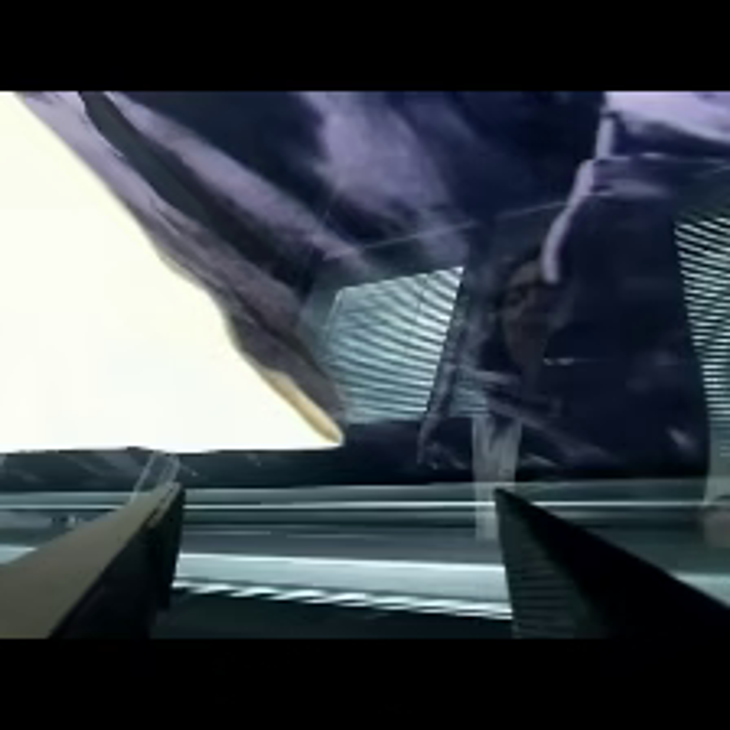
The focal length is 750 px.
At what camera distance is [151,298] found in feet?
0.674

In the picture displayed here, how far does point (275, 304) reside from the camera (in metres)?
0.194

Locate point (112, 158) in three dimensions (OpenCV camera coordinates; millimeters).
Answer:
(-47, -56, 169)

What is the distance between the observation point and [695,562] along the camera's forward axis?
0.224 m

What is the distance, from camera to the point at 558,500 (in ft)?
0.751

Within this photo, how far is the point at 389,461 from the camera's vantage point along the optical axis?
0.784 feet

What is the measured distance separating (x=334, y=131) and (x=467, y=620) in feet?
0.714

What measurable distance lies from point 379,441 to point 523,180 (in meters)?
0.105

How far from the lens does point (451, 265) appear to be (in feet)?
0.546

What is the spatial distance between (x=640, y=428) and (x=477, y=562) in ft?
0.304

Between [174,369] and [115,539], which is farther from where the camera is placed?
[174,369]

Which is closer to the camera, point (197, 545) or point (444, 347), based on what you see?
point (444, 347)

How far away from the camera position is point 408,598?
31.2cm

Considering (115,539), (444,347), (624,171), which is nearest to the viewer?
(115,539)

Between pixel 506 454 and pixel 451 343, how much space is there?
0.159 ft

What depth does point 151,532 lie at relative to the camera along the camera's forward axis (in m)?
0.101

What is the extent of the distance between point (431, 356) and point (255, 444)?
84mm

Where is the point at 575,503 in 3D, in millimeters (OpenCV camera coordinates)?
(78, 30, 228)

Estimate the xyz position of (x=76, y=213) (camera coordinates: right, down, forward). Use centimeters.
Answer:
(-6.0, -4.8, 18.6)

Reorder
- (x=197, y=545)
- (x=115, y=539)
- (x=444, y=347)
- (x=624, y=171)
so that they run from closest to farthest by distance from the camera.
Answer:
(x=115, y=539), (x=624, y=171), (x=444, y=347), (x=197, y=545)

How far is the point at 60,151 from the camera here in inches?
6.75

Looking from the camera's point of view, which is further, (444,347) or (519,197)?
(444,347)

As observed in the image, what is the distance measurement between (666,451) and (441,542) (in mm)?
94
